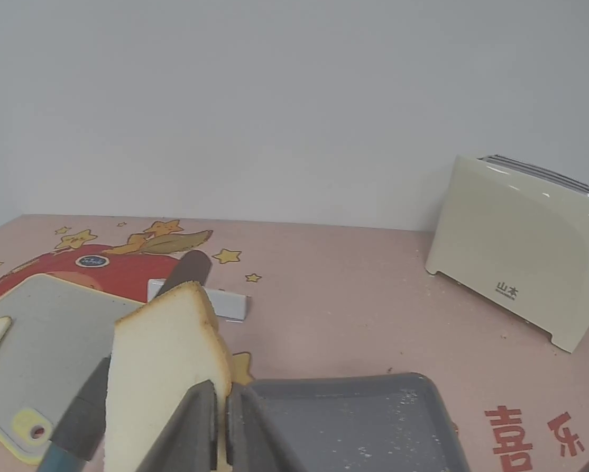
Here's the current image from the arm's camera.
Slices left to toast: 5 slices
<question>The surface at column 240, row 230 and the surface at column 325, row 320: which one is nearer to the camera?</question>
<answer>The surface at column 325, row 320</answer>
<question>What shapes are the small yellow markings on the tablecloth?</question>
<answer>Stars</answer>
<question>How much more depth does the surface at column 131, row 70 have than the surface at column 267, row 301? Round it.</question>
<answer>8 cm</answer>
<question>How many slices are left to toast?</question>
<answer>5 slices</answer>
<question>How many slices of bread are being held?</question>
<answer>There is one slice of bread.</answer>
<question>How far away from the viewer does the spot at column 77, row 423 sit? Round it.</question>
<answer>10 cm</answer>
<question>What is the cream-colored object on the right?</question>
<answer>It is a toaster.</answer>
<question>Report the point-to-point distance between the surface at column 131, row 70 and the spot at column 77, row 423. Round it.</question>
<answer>52 cm</answer>
